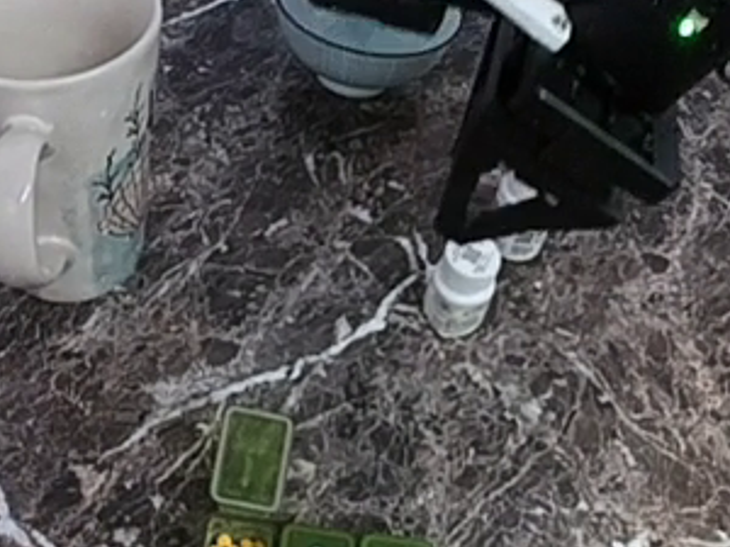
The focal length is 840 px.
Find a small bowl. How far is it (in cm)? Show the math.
Pixel: (361, 57)
Edge pixels: (277, 16), (436, 63)
Size in the image = sqrt((436 - 277)**2 + (63 - 16)**2) = 166 px
Real size ~ 9.3 cm
Depth = focal length * real size / size in the image = 840 * 9.3 / 166 = 47.1 cm
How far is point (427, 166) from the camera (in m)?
0.478
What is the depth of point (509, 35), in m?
0.281
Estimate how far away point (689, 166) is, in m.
0.543
